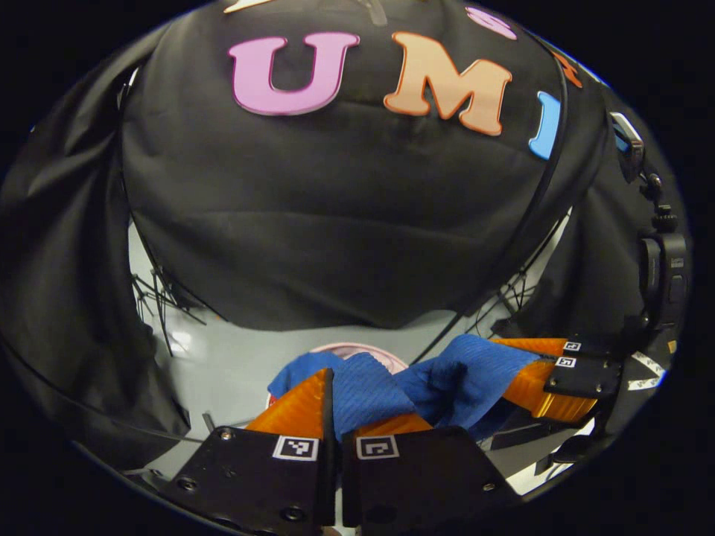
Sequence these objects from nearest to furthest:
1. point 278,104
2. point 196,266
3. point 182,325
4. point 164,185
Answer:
point 278,104 → point 164,185 → point 196,266 → point 182,325

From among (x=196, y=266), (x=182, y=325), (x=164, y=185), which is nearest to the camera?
(x=164, y=185)

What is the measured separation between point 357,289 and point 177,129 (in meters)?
0.802

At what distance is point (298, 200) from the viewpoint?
56.7 centimetres

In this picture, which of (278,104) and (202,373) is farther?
(202,373)

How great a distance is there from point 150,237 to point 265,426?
33.10 inches

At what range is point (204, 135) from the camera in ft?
1.331

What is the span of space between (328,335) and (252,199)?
76.0cm

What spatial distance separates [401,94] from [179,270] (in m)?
0.911

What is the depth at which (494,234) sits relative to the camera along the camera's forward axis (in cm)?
67.4

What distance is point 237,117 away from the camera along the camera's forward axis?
392mm

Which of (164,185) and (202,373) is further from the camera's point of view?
(202,373)

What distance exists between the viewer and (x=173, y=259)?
0.648 m

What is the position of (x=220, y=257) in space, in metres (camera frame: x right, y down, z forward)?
(-0.432, -0.041, 0.663)

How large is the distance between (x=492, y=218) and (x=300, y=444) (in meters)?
0.784

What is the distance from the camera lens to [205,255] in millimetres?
655

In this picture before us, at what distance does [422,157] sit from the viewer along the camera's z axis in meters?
0.513

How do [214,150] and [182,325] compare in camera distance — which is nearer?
[214,150]

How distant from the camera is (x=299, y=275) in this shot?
0.744 m

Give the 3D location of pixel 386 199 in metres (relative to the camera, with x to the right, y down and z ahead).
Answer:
(0.076, -0.200, 0.591)

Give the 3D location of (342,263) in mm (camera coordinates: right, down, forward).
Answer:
(-47, -14, 729)

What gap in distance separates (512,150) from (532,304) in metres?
0.629

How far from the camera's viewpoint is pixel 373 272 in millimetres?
769
